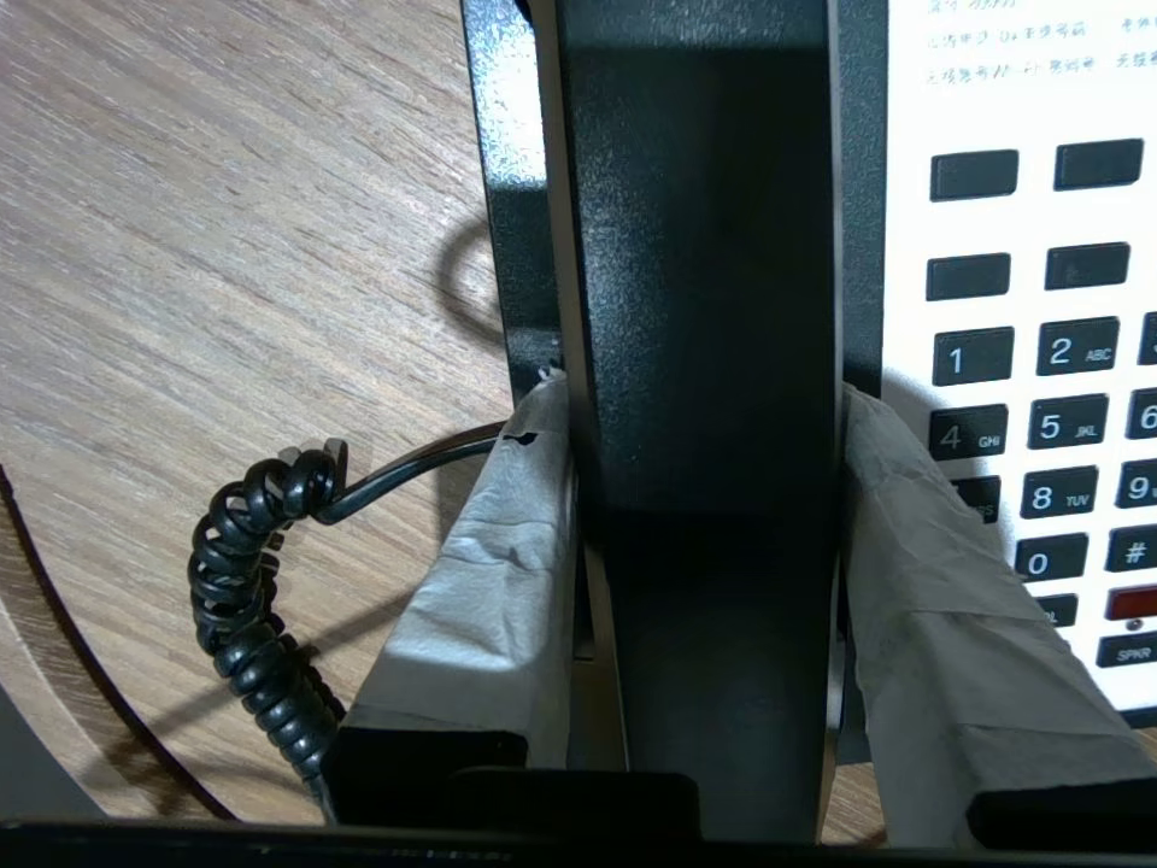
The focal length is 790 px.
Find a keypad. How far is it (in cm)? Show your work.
Position in the image: (1074, 411)
Edges: (1030, 425), (1105, 417)
Size in the image = √((1105 − 1030)² + (425 − 417)²) = 75 px
True size ≈ 1.5 cm
Depth = focal length × true size / size in the image = 790 × 1.5 / 75 = 15.8 cm
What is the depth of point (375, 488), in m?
0.19
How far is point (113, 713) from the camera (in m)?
0.20
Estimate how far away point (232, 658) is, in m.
0.19
